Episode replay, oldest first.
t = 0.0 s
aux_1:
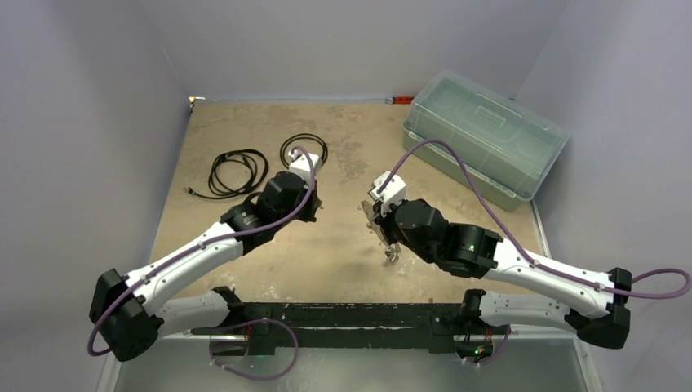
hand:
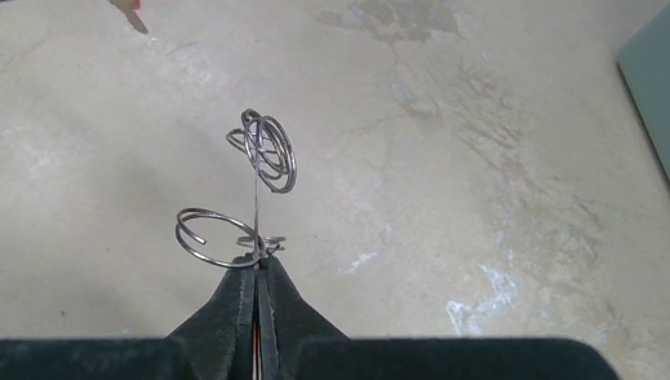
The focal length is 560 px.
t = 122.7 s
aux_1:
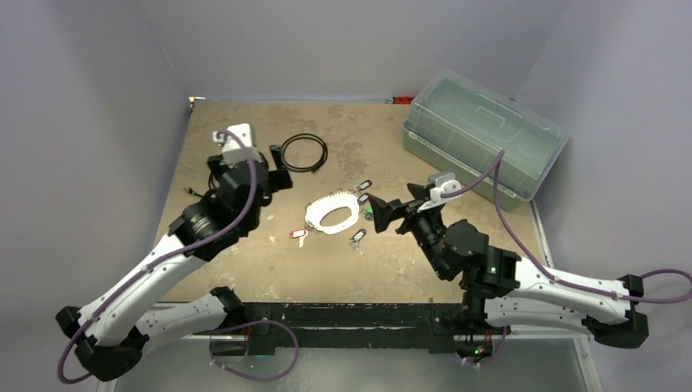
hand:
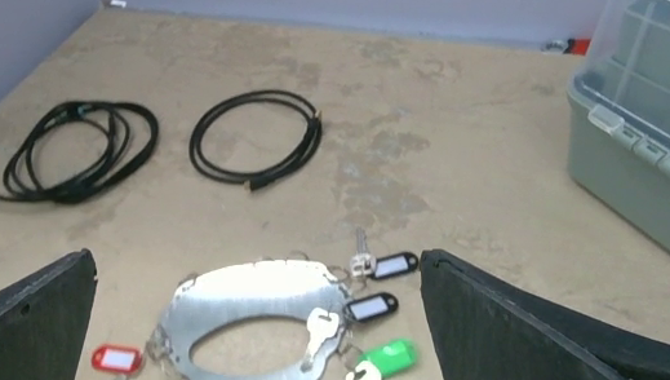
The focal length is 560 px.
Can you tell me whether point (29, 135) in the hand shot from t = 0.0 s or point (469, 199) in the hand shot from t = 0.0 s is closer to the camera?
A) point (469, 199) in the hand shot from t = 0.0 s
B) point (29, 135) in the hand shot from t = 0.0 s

B

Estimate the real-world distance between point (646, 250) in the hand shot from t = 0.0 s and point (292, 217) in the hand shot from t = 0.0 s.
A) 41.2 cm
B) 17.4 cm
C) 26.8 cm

C

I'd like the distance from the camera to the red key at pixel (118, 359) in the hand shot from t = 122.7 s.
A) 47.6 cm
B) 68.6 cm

A

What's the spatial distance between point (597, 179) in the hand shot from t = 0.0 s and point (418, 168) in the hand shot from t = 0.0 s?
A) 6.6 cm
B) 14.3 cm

B

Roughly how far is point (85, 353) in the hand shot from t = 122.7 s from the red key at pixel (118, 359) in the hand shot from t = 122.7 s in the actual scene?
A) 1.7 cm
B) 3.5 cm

B

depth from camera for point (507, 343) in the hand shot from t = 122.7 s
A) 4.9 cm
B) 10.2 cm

B

